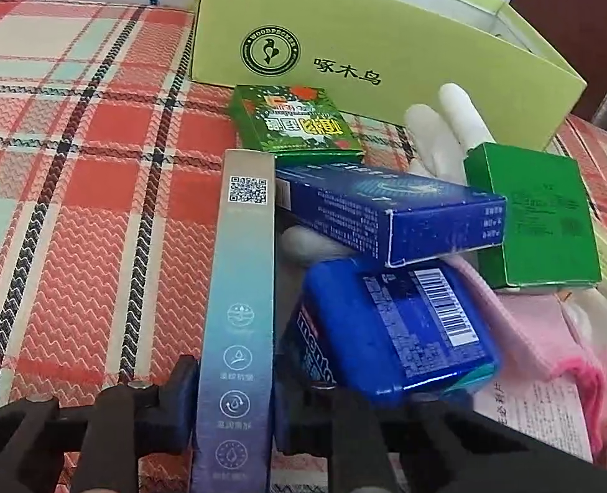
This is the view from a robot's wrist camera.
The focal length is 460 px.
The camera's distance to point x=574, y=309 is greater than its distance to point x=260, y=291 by 9.9 centimeters.
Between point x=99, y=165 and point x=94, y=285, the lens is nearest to point x=94, y=285.
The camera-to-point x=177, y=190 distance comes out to 21.6 centimeters.
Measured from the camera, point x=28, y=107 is 22.2 centimeters away.
